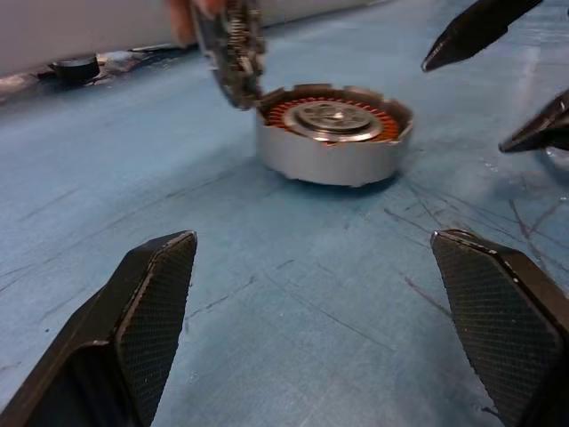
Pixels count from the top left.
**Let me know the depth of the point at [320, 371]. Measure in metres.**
0.118 metres

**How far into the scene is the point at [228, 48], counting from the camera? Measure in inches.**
6.8 inches

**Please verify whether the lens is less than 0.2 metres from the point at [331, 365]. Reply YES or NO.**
YES

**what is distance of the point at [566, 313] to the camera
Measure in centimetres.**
6.0 centimetres

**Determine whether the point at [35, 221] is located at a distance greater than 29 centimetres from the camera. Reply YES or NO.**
NO

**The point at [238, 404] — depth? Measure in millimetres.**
111 millimetres

